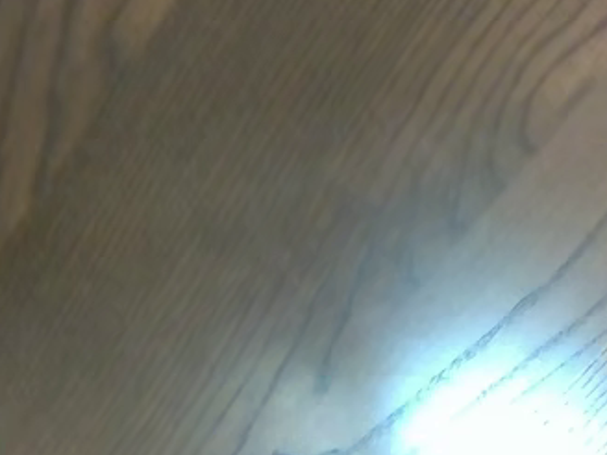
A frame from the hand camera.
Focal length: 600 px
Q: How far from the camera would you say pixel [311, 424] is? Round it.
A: It's roughly 13 in from the lens.
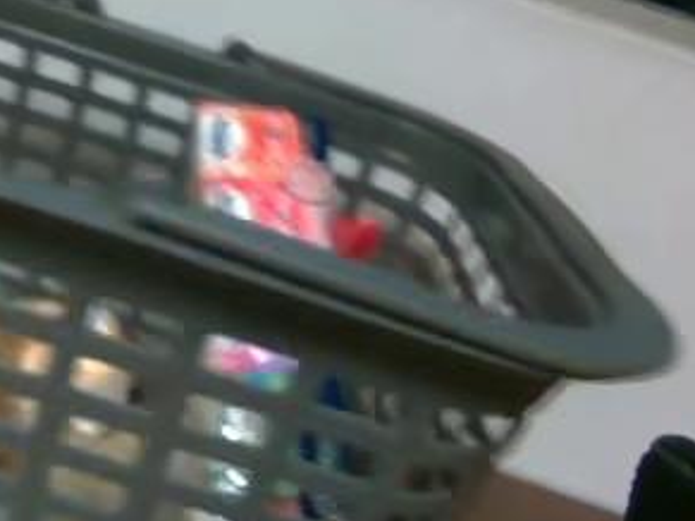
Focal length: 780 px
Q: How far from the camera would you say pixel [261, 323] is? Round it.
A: It's roughly 9 in from the lens.
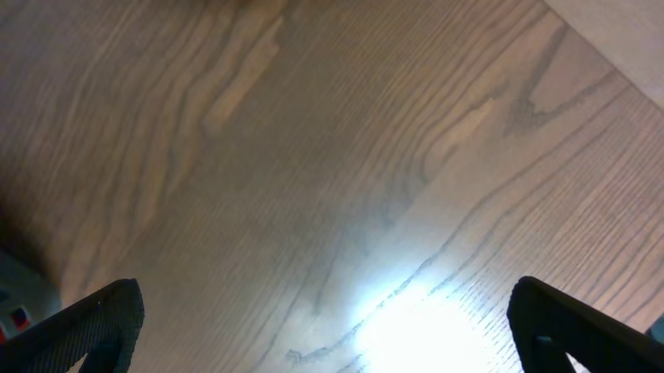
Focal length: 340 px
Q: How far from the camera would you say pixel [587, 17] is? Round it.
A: It's roughly 12 in from the lens.
